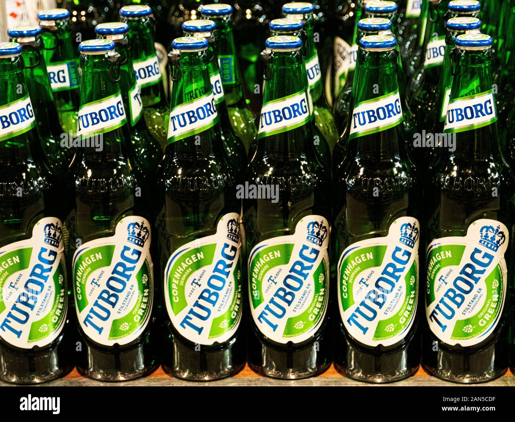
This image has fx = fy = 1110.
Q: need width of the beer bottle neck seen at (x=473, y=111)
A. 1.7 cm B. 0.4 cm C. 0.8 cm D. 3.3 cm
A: D
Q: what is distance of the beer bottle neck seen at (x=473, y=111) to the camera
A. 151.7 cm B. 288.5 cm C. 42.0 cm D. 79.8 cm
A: D
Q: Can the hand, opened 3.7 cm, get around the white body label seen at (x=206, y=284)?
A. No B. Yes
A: A
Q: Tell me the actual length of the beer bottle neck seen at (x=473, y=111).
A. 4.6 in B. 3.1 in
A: B
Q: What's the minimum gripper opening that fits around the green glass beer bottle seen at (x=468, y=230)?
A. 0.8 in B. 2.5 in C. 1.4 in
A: B
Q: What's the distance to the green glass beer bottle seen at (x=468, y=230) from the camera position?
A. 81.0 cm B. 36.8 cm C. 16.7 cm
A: A
